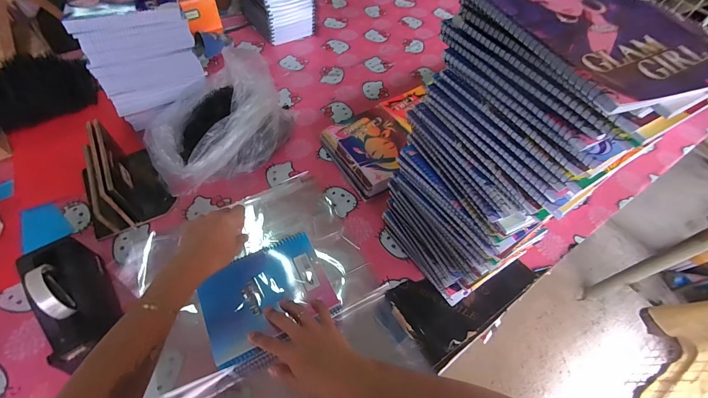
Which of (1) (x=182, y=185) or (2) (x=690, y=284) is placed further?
(2) (x=690, y=284)

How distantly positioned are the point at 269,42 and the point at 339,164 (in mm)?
582

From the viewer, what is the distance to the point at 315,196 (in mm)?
702

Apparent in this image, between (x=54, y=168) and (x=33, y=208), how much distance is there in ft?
0.39

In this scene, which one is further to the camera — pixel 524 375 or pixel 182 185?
pixel 524 375

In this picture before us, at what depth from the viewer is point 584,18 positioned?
0.901 ft

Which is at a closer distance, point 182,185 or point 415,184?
point 415,184

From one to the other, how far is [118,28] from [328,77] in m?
0.50

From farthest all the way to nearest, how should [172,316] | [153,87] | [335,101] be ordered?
[335,101] → [153,87] → [172,316]

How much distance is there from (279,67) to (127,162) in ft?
1.65

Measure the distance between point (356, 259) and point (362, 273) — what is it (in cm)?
3.4

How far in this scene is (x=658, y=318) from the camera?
4.426 ft

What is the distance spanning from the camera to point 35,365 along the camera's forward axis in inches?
19.73

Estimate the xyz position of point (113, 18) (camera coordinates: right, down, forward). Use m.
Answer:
(-0.475, -0.356, 0.625)

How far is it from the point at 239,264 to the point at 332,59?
0.75 metres

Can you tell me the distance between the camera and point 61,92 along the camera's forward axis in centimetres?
81.7

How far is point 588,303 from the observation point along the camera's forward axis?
156.8 centimetres

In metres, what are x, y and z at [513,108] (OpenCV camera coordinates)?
(0.158, -0.089, 0.313)

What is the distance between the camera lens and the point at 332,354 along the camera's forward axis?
1.387ft

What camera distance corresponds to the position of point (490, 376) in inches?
54.23

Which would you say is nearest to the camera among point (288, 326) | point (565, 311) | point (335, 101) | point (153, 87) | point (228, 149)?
point (288, 326)

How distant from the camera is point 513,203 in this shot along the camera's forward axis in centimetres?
35.4

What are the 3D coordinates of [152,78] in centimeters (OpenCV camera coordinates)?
(-45.1, -27.0, 70.8)
